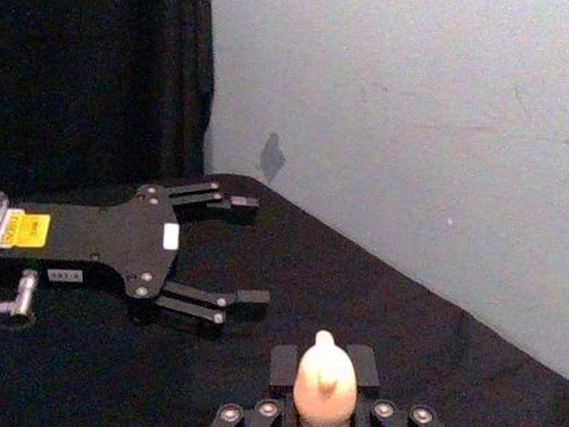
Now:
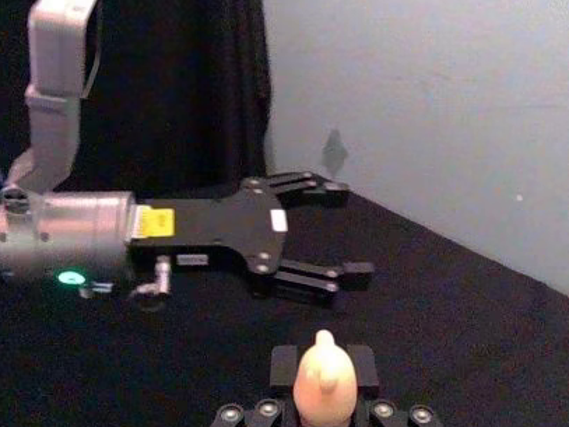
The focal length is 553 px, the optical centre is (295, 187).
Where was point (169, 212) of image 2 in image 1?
[45, 218]
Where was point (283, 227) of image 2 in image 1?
[174, 244]
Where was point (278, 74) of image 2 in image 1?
[222, 70]
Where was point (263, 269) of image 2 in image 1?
[142, 293]
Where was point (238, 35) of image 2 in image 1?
[182, 25]
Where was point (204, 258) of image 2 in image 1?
[79, 274]
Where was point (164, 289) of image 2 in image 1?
[23, 309]
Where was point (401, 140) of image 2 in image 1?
[338, 150]
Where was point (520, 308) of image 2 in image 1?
[440, 339]
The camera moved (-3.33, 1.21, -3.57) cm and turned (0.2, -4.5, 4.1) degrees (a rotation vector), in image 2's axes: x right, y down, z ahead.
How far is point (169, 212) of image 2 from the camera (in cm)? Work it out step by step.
Match in image 1: (45, 218)
Lens distortion: small
Corrected for the turn = (45, 218) rotated by (-0.2, 4.5, -4.1) degrees = (98, 235)
Disparity in x = 98 − 169 = -71 px
Pixels from centre = 98 − 295 = -197 px
Depth = (focal length × move right − pixels from centre × move ahead) / disparity = (553 × (-3.33) − (-197) × (-3.57)) / (-71) = (-1841.49 − 703.29) / (-71) = -2544.78 / (-71) = 35.8 cm
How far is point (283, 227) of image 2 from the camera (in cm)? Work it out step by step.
Match in image 1: (174, 244)
Lens distortion: small
Corrected for the turn = (174, 244) rotated by (-0.2, 4.5, -4.1) degrees = (223, 252)
Disparity in x = 223 − 283 = -60 px
Pixels from centre = 223 − 295 = -72 px
Depth = (focal length × move right − pixels from centre × move ahead) / disparity = (553 × (-3.33) − (-72) × (-3.57)) / (-60) = (-1841.49 − 257.04) / (-60) = -2098.53 / (-60) = 35.0 cm
